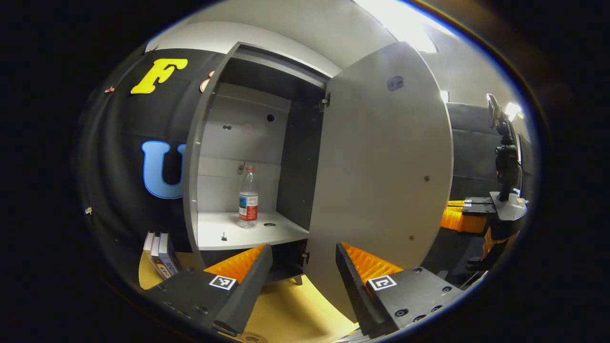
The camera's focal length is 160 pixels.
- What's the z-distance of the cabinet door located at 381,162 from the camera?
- 29.8 centimetres.
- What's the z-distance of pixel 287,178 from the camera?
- 64.4 centimetres.
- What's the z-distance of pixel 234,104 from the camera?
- 54.5 centimetres.
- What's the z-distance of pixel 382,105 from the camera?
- 28.9 centimetres.
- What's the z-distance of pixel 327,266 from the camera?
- 38.9 centimetres.
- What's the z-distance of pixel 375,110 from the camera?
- 30.8 centimetres.
